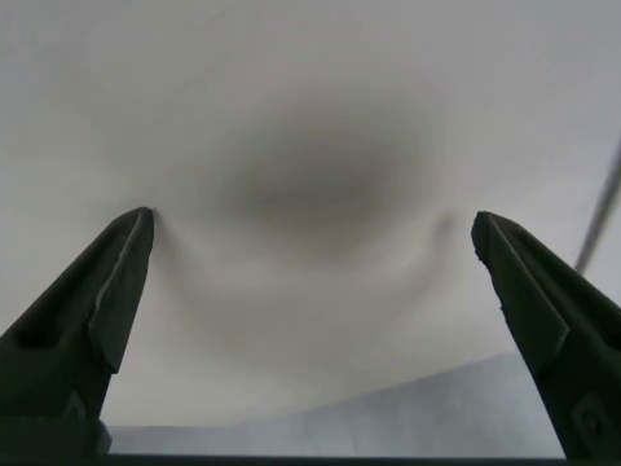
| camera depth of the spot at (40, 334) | 7.9 cm |
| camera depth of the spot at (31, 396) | 6.6 cm |
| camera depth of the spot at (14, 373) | 6.8 cm |
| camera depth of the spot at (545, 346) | 9.4 cm |
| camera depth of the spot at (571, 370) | 8.9 cm |
